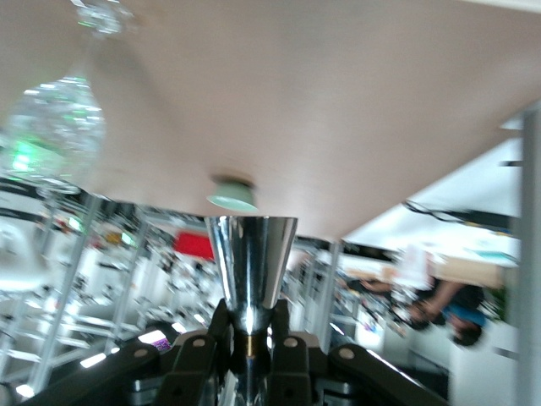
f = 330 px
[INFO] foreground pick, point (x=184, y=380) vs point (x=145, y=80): Point (x=184, y=380).
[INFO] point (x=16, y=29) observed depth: 406 mm.
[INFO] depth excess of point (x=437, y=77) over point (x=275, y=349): 237 mm.
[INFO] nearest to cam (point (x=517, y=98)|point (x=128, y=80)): Point (x=517, y=98).
